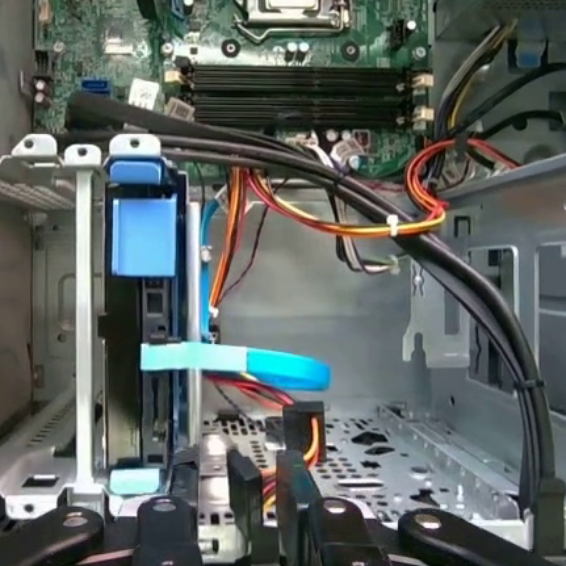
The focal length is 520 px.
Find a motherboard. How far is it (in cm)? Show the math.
Position in the image: (265, 40)
Edges: (36, 61), (428, 61)
Span in the image = 428 − 36 = 392 px
Physical span ≈ 24.2 cm
Depth = focal length × physical span ÷ span in the image = 520 × 24.2 ÷ 392 = 32.1 cm
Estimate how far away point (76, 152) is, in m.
0.18
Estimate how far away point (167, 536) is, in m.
0.10
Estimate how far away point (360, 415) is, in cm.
33.2
